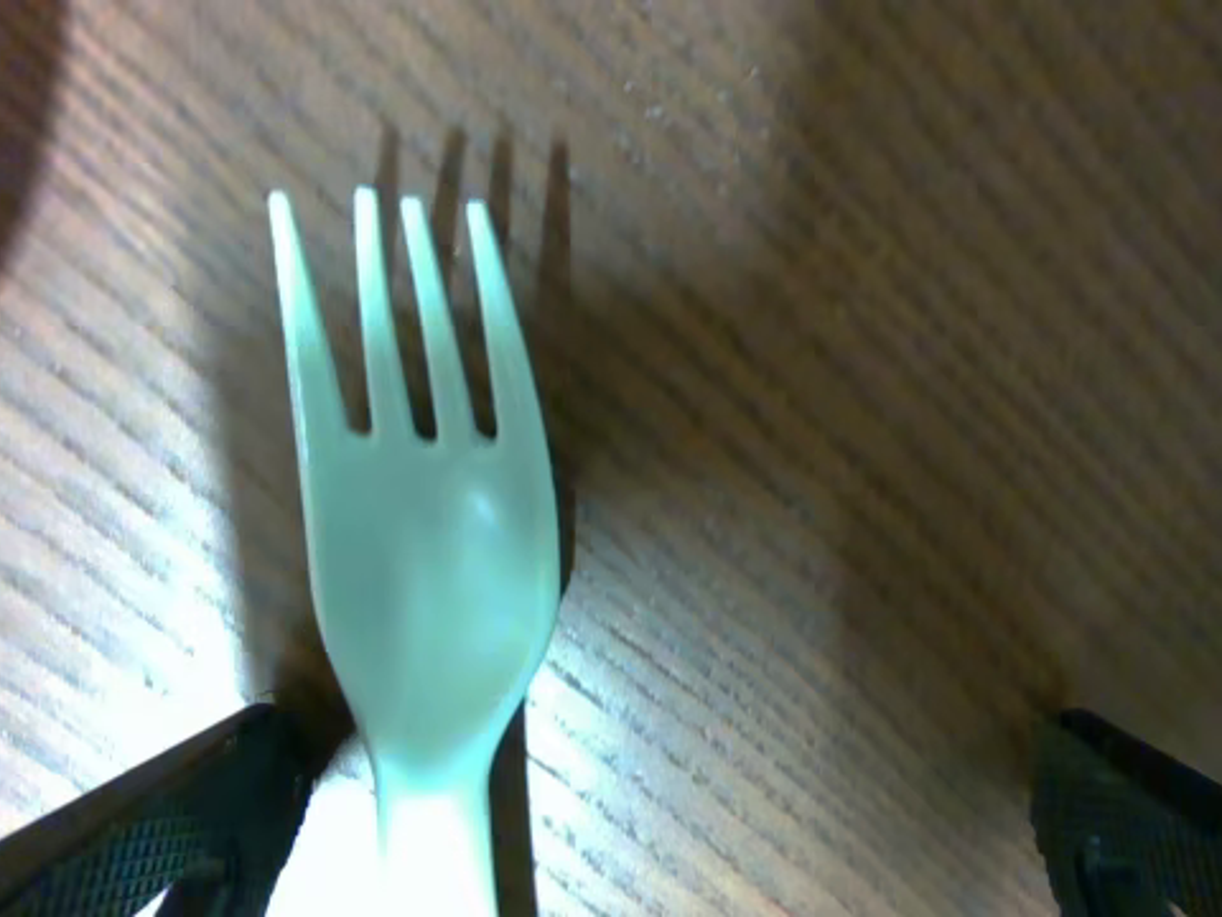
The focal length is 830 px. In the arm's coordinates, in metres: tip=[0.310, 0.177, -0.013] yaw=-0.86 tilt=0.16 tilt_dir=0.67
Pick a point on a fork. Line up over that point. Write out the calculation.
Fork: pixel (434, 543)
Going straight down, the gripper lands at: (648, 751)
Error right in the image ≈ -0.021 m
Error up in the image ≈ 0.027 m
Image right, in the arm's axes = (cos(yaw), sin(yaw)) = (cos(-0.86), sin(-0.86)) = (0.652, -0.758)
Image up, in the arm's axes = (-sin(yaw), cos(yaw)) = (0.758, 0.652)
Move = error right · image right + error up · image up = -0.021 · (0.652, -0.758) + 0.027 · (0.758, 0.652) = (0.007, 0.034) m
Goal = tip + move = (0.310, 0.177) + (0.007, 0.034) = (0.317, 0.211) m
Distance to move = √(0.007² + 0.034²) = 0.035 m
Already lined up (within 0.02 m)? 0.035 ≥ 0.02, so no
